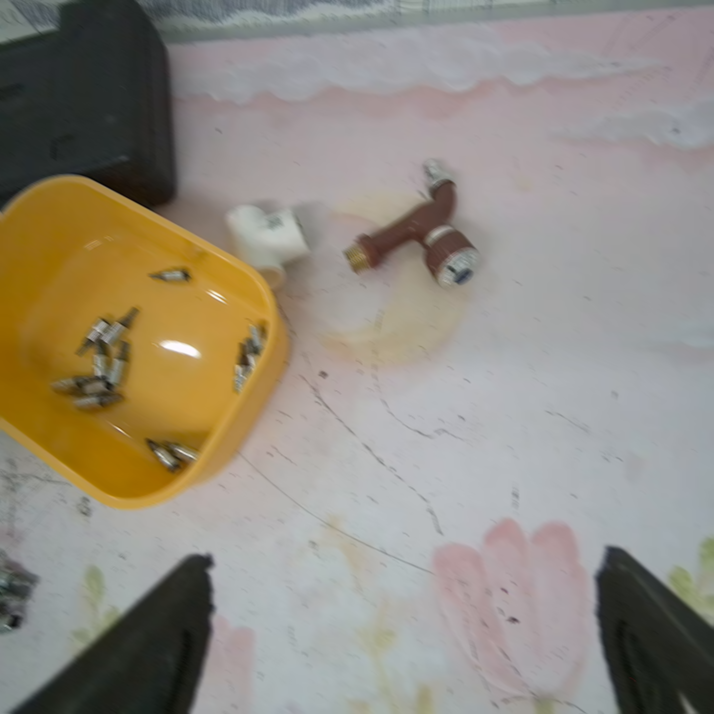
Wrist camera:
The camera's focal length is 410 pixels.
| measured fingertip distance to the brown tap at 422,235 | 27 cm. |
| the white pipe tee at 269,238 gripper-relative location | Left 11 cm, up 1 cm and forward 26 cm. |
